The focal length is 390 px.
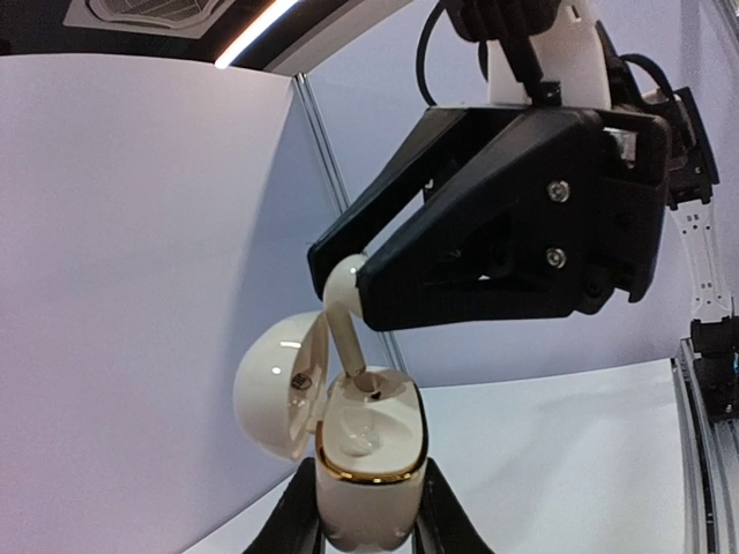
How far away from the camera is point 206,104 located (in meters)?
0.78

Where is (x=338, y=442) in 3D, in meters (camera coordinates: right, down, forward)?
(-0.006, 0.035, 0.075)

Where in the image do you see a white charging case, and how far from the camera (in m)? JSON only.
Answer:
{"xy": [367, 456], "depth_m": 0.072}

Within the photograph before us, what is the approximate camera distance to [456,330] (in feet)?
3.13

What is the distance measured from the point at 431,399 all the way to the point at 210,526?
56.5 centimetres

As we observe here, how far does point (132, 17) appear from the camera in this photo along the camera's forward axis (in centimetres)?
156.4

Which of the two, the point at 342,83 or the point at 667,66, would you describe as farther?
the point at 342,83

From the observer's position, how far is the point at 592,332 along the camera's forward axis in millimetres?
753

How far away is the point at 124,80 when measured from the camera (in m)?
0.62

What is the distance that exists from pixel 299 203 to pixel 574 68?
0.88 meters

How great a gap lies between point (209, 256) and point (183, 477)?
16.34 inches

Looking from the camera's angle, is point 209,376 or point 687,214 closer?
point 687,214

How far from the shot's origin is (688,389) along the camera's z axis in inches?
19.24

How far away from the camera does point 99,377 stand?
50.7 centimetres

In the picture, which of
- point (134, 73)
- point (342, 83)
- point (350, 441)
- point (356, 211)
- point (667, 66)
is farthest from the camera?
point (342, 83)

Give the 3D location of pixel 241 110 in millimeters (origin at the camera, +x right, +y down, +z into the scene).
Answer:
(-299, -388, 858)

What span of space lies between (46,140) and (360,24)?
7.397ft

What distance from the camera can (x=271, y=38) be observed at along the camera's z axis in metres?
2.40
